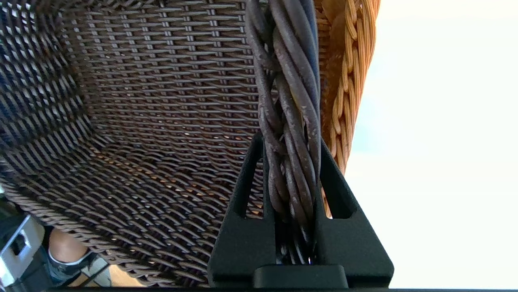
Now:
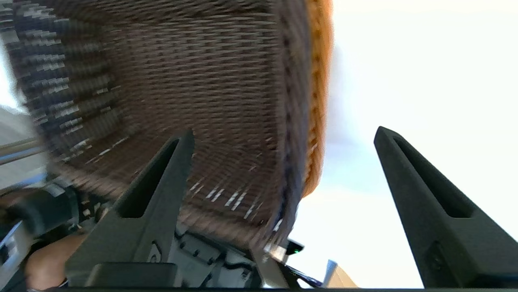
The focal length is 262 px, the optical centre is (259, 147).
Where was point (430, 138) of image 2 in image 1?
[484, 143]
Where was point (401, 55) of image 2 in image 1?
[458, 42]
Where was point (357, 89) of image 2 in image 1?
[397, 83]
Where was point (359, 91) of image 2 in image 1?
[398, 85]
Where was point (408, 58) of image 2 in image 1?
[467, 45]
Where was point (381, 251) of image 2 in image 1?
[411, 261]
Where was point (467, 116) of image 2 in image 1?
out of view
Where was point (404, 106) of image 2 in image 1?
[454, 104]
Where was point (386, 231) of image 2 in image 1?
[418, 242]
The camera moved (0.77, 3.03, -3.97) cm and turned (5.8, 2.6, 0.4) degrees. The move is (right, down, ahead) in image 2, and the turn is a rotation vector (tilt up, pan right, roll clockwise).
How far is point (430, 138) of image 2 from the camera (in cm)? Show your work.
Same point in image 1: (484, 143)
Lens distortion: small
Without the rotation = (484, 143) rotated by (-5.8, -2.6, -0.4) degrees = (465, 168)
Shift in x = 465 - 430 = 35 px
Pixels from centre = 465 - 259 = 206 px
Depth = (focal length × move right - pixels from centre × move ahead) / shift = (262 × 0.77 - 206 × (-3.97)) / 35 = (201.74 - (-817.82)) / 35 = 1019.56 / 35 = 29.1 cm
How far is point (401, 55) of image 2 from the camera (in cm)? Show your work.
Same point in image 1: (458, 42)
Lens distortion: small
Without the rotation = (458, 42) rotated by (-5.8, -2.6, -0.4) degrees = (433, 73)
Shift in x = 433 - 401 = 32 px
Pixels from centre = 433 - 259 = 174 px
Depth = (focal length × move right - pixels from centre × move ahead) / shift = (262 × 0.77 - 174 × (-3.97)) / 32 = (201.74 - (-690.78)) / 32 = 892.52 / 32 = 27.9 cm
